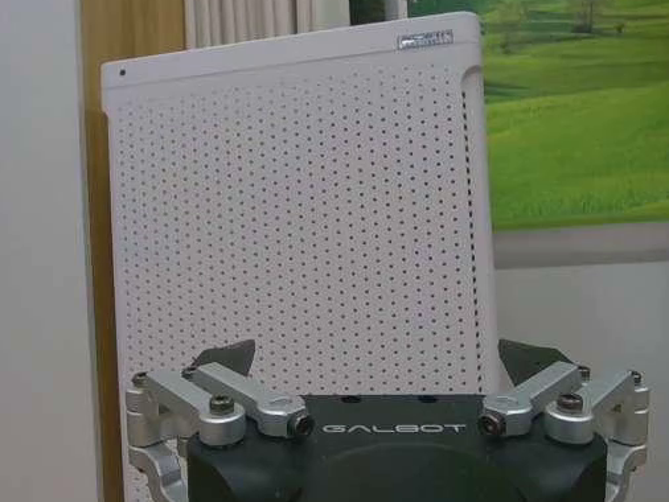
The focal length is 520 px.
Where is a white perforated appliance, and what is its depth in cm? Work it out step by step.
Pixel: (300, 190)
Opposite edges: (112, 222), (489, 202)
Size in pixels = √((489 - 112)² + (222 - 202)²) = 378 px
Physical size ≈ 53.5 cm
Distance = focal length · physical size / size in pixels = 520 · 53.5 / 378 = 73.6 cm
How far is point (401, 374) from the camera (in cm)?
66.6
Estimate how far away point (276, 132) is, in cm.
70.5
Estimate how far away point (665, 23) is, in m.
1.056
